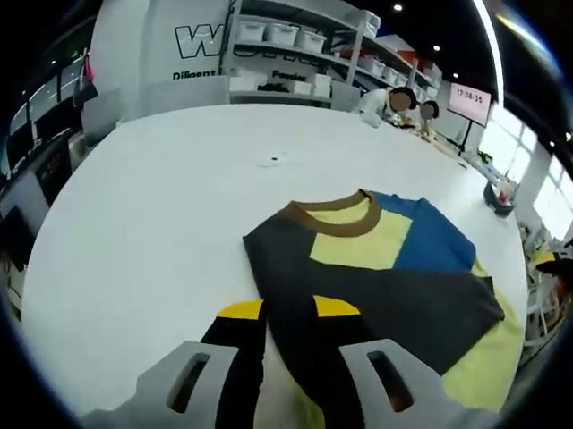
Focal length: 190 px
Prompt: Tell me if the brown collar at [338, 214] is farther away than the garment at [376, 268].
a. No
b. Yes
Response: b. Yes

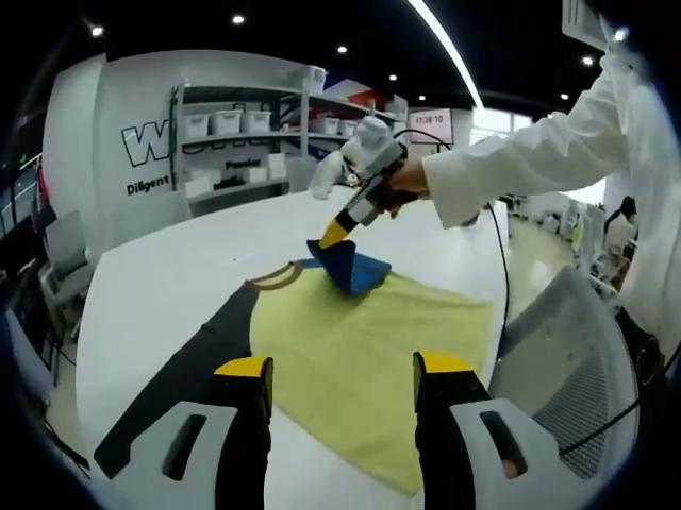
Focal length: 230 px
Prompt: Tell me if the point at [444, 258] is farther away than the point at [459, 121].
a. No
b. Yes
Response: a. No

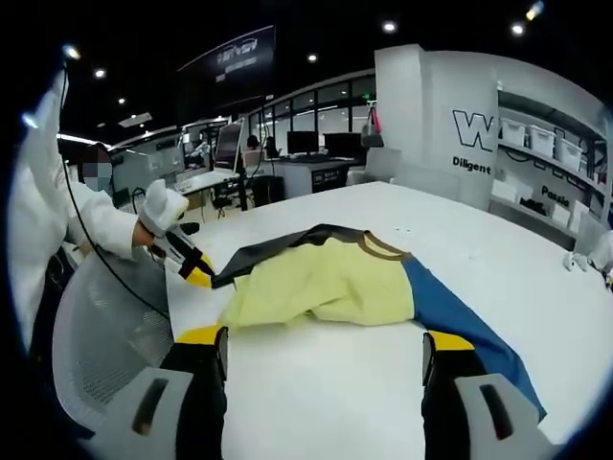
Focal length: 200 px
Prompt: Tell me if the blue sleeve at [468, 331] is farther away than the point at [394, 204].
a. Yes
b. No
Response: b. No

